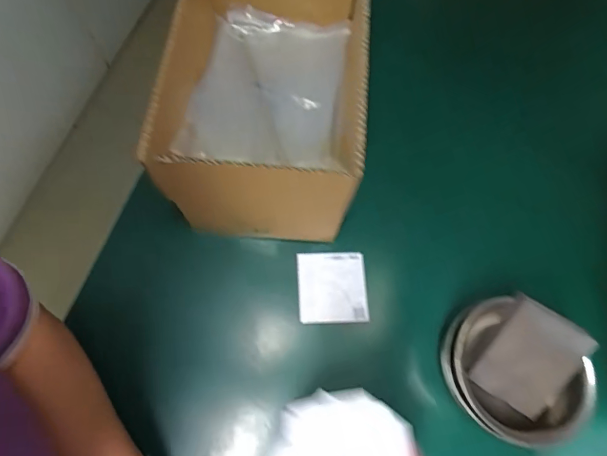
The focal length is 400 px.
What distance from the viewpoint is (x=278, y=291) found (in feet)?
2.690

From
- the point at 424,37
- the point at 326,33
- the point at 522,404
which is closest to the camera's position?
the point at 522,404

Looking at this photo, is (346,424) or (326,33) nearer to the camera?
(346,424)

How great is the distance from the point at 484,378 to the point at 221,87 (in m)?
0.407

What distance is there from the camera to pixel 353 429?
0.967ft

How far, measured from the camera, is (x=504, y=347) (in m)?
0.395

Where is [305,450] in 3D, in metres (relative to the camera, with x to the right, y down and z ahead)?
(0.000, 0.157, 0.297)

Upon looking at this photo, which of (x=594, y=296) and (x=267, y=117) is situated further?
(x=594, y=296)

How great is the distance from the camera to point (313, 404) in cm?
29.8

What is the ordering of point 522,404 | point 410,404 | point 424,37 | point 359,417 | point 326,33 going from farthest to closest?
point 424,37, point 410,404, point 326,33, point 522,404, point 359,417

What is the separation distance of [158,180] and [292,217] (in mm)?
142

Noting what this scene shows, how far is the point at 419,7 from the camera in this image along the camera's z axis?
0.750 metres

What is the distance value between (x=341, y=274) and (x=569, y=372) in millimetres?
232

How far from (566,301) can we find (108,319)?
748 millimetres

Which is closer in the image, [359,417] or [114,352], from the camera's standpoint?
[359,417]

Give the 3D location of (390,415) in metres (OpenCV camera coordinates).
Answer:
(0.059, 0.128, 0.289)

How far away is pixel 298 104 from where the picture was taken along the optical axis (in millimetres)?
443

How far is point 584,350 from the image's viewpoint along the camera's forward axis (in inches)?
14.82

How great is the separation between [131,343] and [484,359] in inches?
25.43

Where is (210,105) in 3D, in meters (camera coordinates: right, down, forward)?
(-0.106, -0.139, 0.442)

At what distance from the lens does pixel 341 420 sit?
0.295 m

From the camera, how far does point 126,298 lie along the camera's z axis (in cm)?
75.0

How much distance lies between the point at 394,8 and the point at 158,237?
607mm
